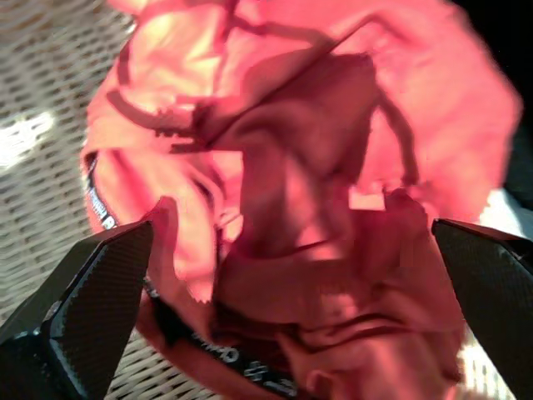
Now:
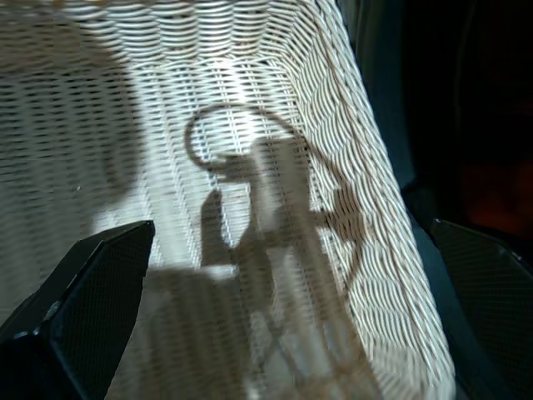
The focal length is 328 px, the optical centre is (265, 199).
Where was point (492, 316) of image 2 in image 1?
on the gripper
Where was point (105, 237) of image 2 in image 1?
on the gripper
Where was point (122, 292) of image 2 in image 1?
on the gripper
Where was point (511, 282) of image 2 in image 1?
on the gripper
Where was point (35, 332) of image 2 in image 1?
on the gripper
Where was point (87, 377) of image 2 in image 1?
on the gripper
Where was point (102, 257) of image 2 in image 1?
on the gripper
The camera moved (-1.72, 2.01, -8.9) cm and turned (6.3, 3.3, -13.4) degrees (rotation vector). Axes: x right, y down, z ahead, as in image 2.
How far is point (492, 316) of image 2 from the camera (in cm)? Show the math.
Match in image 1: it moves with the camera, so can't triangulate
Estimated depth ≈ 8.2 cm
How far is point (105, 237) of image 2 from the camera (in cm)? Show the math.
Match in image 1: it moves with the camera, so can't triangulate
Estimated depth ≈ 8.2 cm
